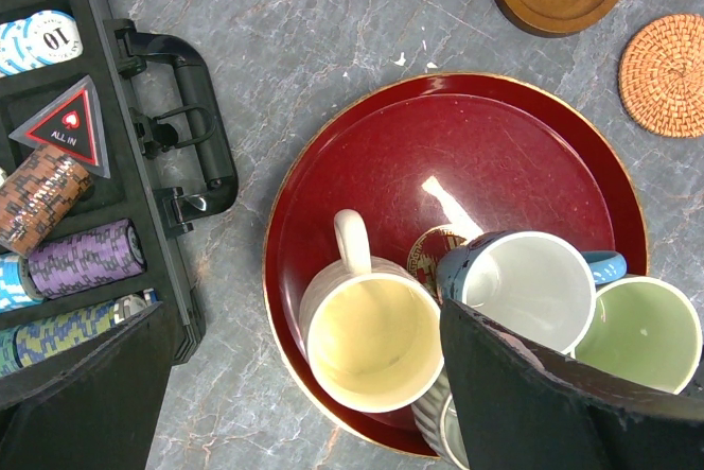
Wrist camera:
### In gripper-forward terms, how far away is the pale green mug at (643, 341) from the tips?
7.7 centimeters.

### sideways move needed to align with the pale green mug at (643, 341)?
Right: 24.2 centimeters.

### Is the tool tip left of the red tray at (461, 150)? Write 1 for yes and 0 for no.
1

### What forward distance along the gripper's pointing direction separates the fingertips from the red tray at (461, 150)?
21.8 centimeters.

